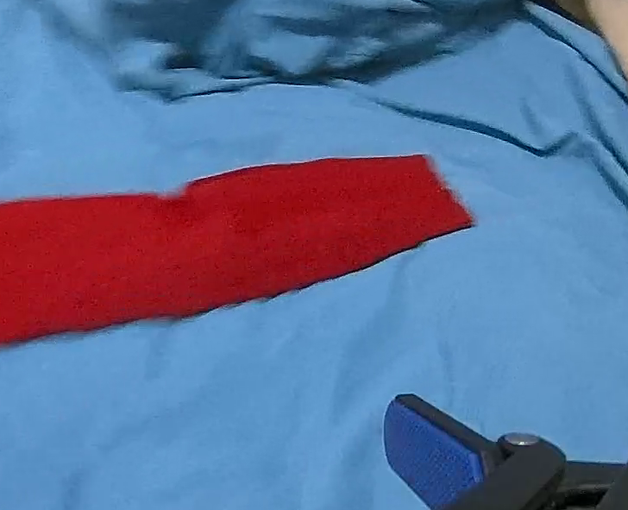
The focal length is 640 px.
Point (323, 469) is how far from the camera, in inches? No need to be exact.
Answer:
12 inches
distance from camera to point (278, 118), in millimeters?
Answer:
513 millimeters
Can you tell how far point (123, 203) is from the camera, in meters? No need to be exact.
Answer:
0.44 meters
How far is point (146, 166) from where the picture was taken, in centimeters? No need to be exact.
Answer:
47 centimeters
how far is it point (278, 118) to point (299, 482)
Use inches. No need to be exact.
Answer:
12 inches
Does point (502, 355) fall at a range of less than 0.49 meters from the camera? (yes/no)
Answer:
yes
